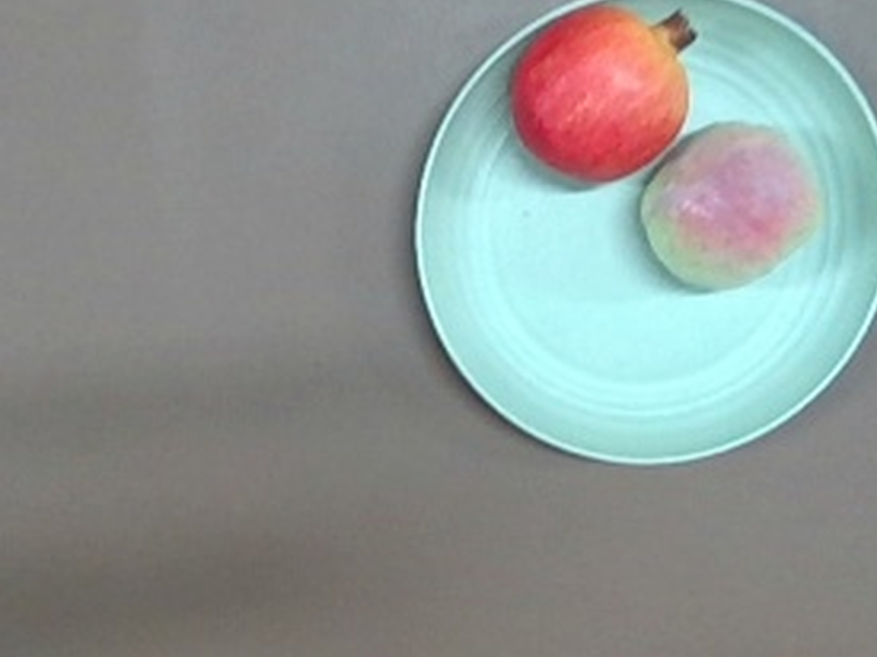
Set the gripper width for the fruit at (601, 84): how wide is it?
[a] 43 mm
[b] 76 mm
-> [b]
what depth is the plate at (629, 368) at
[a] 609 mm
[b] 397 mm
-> [a]
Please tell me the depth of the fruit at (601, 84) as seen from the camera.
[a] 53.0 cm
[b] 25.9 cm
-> [a]
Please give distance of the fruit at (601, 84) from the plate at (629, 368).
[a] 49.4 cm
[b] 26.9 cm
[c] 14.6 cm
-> [c]
